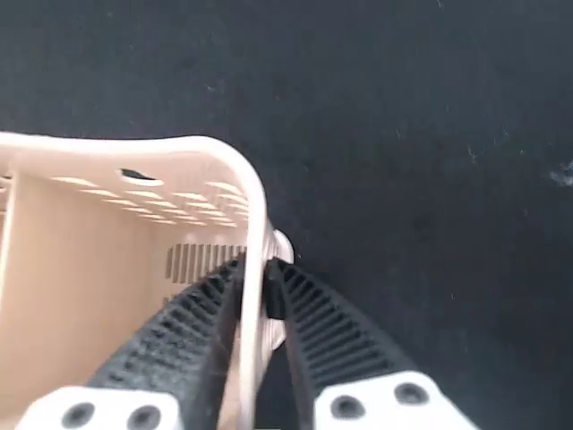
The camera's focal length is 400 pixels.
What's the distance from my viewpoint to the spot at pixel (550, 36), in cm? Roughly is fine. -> It's roughly 25 cm from the lens.
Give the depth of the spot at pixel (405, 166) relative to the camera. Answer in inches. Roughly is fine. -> Around 9 in.
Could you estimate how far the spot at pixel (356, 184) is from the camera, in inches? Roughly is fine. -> Maybe 9 in.
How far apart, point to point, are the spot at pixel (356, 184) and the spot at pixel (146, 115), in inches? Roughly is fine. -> It's about 5 in.
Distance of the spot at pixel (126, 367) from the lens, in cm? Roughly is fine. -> Looks like 8 cm.
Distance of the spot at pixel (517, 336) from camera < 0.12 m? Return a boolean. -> False
